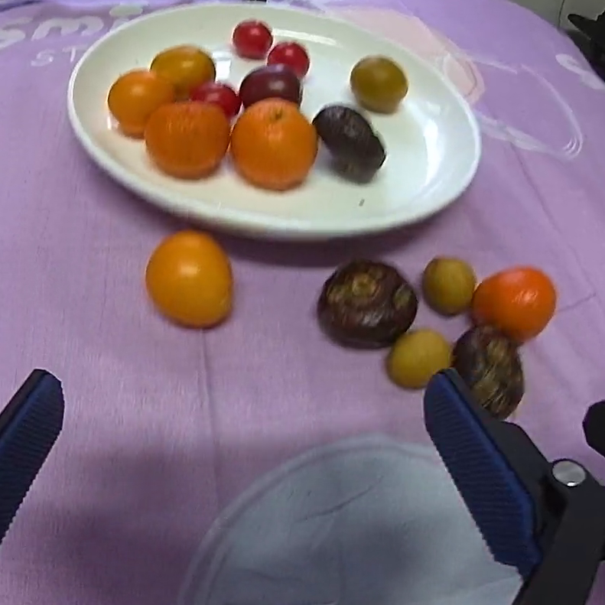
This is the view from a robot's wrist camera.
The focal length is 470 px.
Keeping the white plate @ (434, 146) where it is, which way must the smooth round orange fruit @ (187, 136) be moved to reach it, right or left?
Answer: right
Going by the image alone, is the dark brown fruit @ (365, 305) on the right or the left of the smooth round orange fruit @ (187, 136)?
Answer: right
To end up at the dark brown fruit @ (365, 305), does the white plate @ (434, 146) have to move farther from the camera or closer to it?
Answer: closer
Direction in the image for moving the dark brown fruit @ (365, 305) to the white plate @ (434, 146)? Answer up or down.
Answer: up
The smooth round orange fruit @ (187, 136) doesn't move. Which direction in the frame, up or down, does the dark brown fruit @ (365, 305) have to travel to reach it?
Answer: up
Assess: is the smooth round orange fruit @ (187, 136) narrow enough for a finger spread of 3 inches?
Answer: yes
